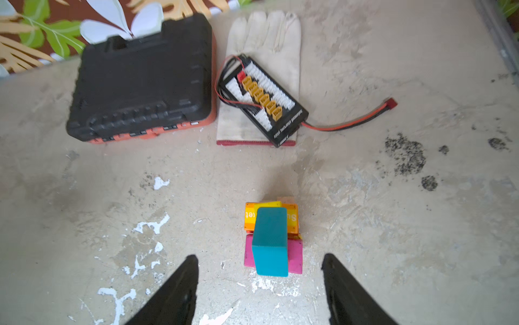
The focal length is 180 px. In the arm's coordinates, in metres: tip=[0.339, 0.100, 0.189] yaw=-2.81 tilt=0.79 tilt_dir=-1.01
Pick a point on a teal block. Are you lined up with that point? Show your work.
Teal block: at (270, 239)
Spot straight below the gripper: (274, 248)
Offset right in the picture: about -0.003 m
Offset up in the picture: about 0.006 m
Picture right, in the arm's axes = (cos(yaw), sin(yaw)) = (cos(-2.81), sin(-2.81)) = (-0.946, -0.326)
Picture up, in the arm's axes = (-sin(yaw), cos(yaw)) = (0.326, -0.946)
Move = offset right * picture right + offset up * picture up = -0.003 * (-0.946, -0.326) + 0.006 * (0.326, -0.946) = (0.005, -0.005) m
Target = tip + move = (0.339, 0.100) + (0.005, -0.005) = (0.344, 0.095) m
Distance to move = sqrt(0.005^2 + (-0.005)^2) = 0.007 m
Lined up (within 0.02 m)? 0.007 < 0.02, so yes
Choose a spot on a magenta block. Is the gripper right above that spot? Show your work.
Magenta block: at (295, 257)
Spot straight below the gripper: (274, 248)
Offset right in the picture: about 0.016 m
Offset up in the picture: about -0.012 m
Picture right, in the arm's axes = (cos(yaw), sin(yaw)) = (cos(-2.81), sin(-2.81)) = (-0.946, -0.326)
Picture up, in the arm's axes = (-sin(yaw), cos(yaw)) = (0.326, -0.946)
Move = offset right * picture right + offset up * picture up = 0.016 * (-0.946, -0.326) + (-0.012) * (0.326, -0.946) = (-0.019, 0.006) m
Target = tip + move = (0.339, 0.100) + (-0.019, 0.006) = (0.320, 0.106) m
Distance to move = sqrt((-0.019)^2 + 0.006^2) = 0.01992 m
Lined up (within 0.02 m)? 0.01992 < 0.02, so yes
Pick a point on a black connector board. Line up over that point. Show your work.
Black connector board: at (263, 101)
Spot straight below the gripper: (274, 248)
Offset right in the picture: about -0.020 m
Offset up in the picture: about 0.185 m
Picture right, in the arm's axes = (cos(yaw), sin(yaw)) = (cos(-2.81), sin(-2.81)) = (-0.946, -0.326)
Picture up, in the arm's axes = (-sin(yaw), cos(yaw)) = (0.326, -0.946)
Move = offset right * picture right + offset up * picture up = -0.020 * (-0.946, -0.326) + 0.185 * (0.326, -0.946) = (0.079, -0.168) m
Target = tip + move = (0.339, 0.100) + (0.079, -0.168) = (0.418, -0.068) m
Distance to move = sqrt(0.079^2 + (-0.168)^2) = 0.186 m
Lined up already (within 0.02 m)? 0.186 >= 0.02, so no
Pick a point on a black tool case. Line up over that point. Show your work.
Black tool case: at (140, 84)
Spot straight below the gripper: (274, 248)
Offset right in the picture: about -0.223 m
Offset up in the picture: about 0.226 m
Picture right, in the arm's axes = (cos(yaw), sin(yaw)) = (cos(-2.81), sin(-2.81)) = (-0.946, -0.326)
Picture up, in the arm's axes = (-sin(yaw), cos(yaw)) = (0.326, -0.946)
Move = offset right * picture right + offset up * picture up = -0.223 * (-0.946, -0.326) + 0.226 * (0.326, -0.946) = (0.285, -0.141) m
Target = tip + move = (0.339, 0.100) + (0.285, -0.141) = (0.624, -0.041) m
Distance to move = sqrt(0.285^2 + (-0.141)^2) = 0.318 m
Lined up already (within 0.02 m)? 0.318 >= 0.02, so no
